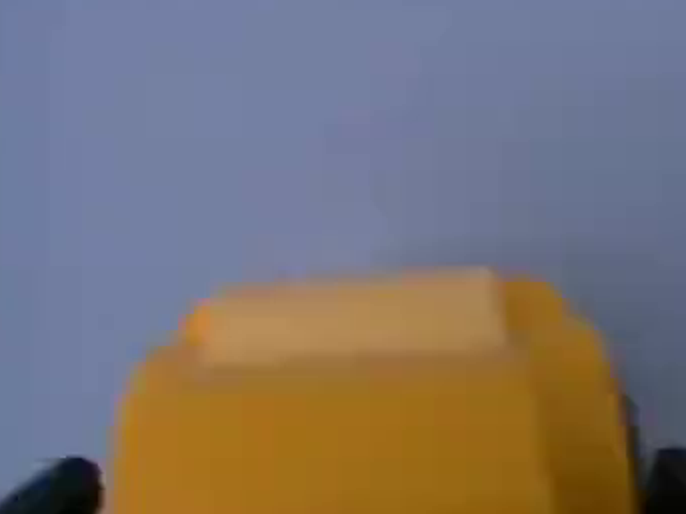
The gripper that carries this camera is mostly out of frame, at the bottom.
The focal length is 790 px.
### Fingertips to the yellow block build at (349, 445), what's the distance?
About 27mm.

